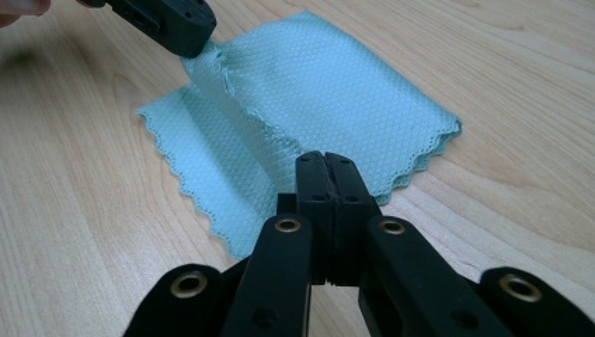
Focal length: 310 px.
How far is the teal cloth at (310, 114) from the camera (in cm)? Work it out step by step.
Actual span ≈ 12.8 cm
Opposite edges: (182, 186), (392, 70)
Span in the image = √((392 − 182)² + (186 − 70)²) = 240 px
Depth = focal length × actual span / span in the image = 310 × 12.8 / 240 = 16.5 cm
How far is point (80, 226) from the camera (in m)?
0.141
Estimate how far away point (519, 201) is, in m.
0.137
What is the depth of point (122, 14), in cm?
13.3
